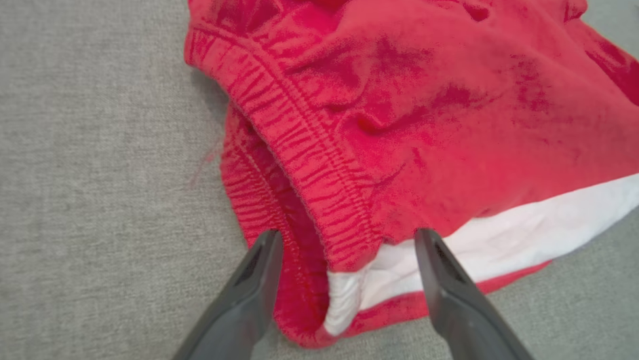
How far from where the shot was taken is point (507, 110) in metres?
0.136

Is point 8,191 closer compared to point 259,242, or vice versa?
point 259,242

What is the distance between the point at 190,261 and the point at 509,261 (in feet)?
0.408

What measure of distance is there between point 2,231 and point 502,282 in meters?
0.186

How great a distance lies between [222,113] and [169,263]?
0.214ft

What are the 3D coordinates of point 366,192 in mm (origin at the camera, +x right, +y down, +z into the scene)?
(14, 4, 101)

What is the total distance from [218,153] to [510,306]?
143 mm

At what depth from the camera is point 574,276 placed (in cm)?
15.1

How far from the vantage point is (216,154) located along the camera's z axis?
0.141 meters

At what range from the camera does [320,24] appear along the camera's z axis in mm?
111

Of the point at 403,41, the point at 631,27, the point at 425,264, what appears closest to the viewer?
the point at 425,264

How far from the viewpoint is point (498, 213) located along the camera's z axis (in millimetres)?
139

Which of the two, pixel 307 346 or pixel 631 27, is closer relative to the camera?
pixel 307 346

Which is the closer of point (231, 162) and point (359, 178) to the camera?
point (359, 178)

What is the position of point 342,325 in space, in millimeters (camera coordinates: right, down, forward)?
(7, 43, 97)

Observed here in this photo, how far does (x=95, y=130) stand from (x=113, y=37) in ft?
0.170

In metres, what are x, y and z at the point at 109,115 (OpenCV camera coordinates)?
(-0.083, -0.025, 0.141)

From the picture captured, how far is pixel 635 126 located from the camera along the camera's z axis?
0.511 feet

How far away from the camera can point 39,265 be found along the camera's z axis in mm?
114

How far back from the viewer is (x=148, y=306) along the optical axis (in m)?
0.115

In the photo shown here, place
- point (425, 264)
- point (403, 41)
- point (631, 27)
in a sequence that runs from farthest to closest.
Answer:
1. point (631, 27)
2. point (403, 41)
3. point (425, 264)

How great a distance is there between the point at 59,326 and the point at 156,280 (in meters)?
0.030

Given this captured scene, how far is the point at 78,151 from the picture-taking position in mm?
132
